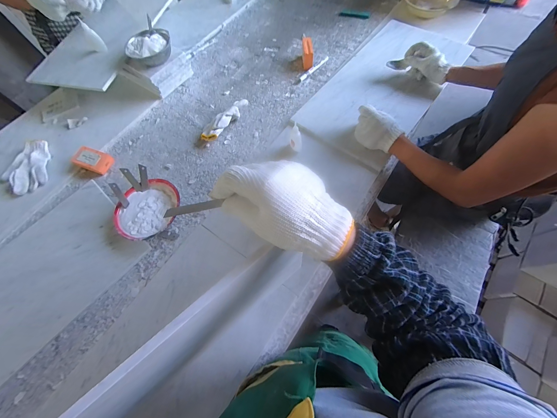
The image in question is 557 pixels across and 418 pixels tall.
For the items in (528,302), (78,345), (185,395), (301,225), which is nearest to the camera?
(301,225)

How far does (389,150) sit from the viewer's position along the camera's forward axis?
0.60 meters

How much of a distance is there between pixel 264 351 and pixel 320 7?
121.9 centimetres

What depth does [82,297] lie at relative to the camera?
1.809 ft

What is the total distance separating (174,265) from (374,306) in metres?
0.48

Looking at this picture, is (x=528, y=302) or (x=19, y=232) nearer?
(x=19, y=232)

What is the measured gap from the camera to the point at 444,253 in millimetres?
681

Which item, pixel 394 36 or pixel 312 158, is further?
pixel 394 36

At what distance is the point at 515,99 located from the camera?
0.40 meters

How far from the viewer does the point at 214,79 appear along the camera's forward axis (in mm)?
832

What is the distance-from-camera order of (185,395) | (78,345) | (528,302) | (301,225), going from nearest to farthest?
(301,225) < (185,395) < (78,345) < (528,302)

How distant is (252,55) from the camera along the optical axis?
867 millimetres

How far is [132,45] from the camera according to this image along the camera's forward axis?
0.72 metres

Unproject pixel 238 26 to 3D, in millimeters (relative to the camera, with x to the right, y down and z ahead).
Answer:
(-162, -730, 940)

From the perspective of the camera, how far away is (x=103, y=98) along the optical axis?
31.52 inches

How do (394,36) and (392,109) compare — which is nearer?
(392,109)

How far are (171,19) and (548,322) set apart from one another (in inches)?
73.91

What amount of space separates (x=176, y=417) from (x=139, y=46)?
37.97 inches

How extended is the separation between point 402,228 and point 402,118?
32.0 centimetres

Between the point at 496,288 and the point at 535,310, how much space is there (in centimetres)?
15.3

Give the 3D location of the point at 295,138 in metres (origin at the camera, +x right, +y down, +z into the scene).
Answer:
(0.047, -0.194, 0.647)

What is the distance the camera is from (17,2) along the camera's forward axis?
2.881 feet

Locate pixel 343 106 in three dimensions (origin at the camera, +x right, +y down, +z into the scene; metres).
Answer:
(0.196, -0.309, 0.706)
